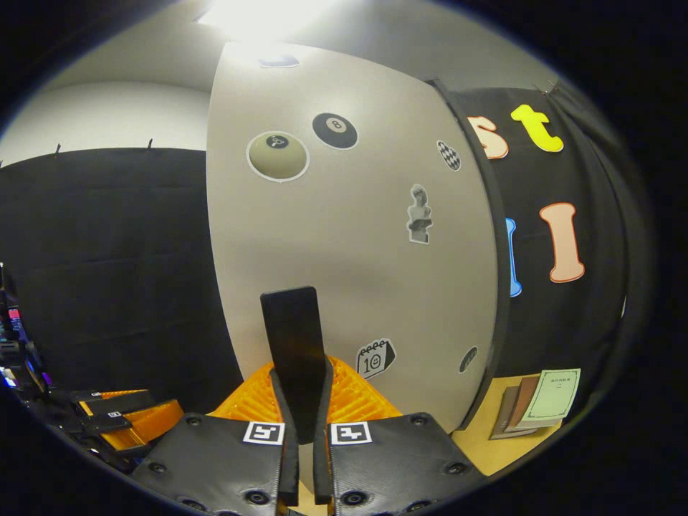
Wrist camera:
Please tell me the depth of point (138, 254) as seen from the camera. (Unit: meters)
0.509
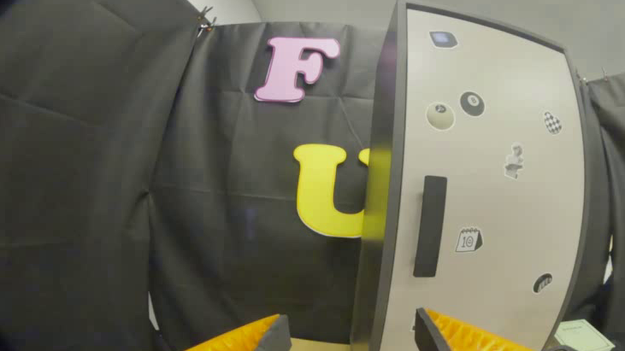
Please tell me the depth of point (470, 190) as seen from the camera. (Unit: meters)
0.362
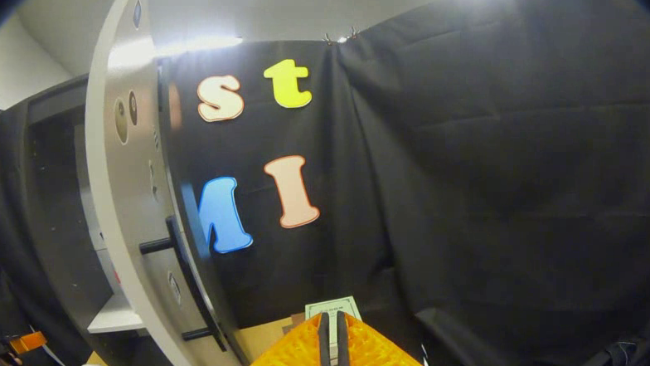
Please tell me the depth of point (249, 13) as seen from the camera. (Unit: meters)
1.093
